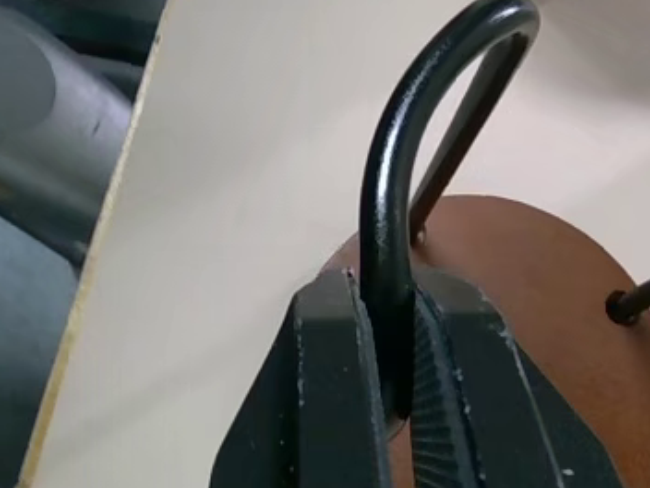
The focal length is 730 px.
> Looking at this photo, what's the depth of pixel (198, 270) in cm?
22 cm.
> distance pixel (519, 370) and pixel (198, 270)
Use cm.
15 cm.
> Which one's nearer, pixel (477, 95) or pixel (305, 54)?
Pixel (477, 95).
